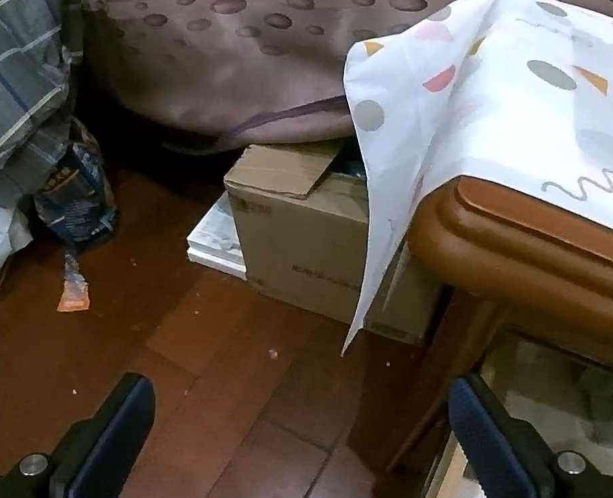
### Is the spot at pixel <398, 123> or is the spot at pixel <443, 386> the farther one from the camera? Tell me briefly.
The spot at pixel <398, 123> is the more distant one.

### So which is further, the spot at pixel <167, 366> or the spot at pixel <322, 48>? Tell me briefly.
It's the spot at pixel <167, 366>.

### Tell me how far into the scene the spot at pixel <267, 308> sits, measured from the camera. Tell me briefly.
The depth is 67.8 cm.

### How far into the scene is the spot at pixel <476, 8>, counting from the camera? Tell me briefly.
Close to 34.3 cm.

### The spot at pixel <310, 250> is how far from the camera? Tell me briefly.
Close to 54.8 cm.

